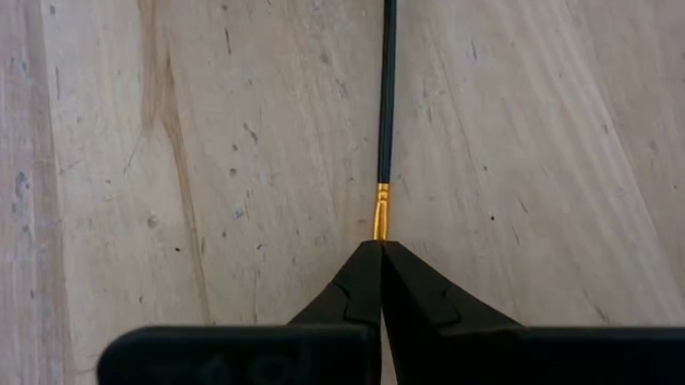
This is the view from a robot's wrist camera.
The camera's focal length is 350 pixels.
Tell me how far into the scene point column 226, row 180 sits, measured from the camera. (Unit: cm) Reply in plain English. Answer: From the viewpoint of this photo, point column 226, row 180 is 9.6 cm away.
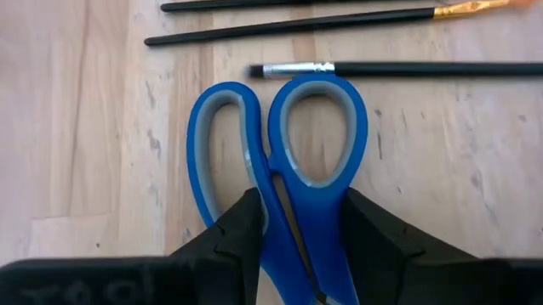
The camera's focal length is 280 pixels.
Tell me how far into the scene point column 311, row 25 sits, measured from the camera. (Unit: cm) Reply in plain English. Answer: From the viewpoint of this photo, point column 311, row 25 is 11.4 cm away.
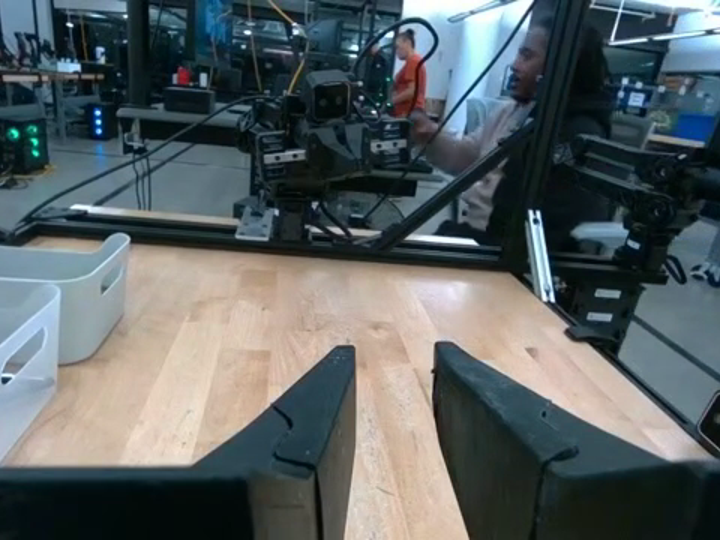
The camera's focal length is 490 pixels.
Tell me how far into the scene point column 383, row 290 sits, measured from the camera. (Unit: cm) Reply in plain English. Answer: From the viewpoint of this photo, point column 383, row 290 is 66.7 cm away.
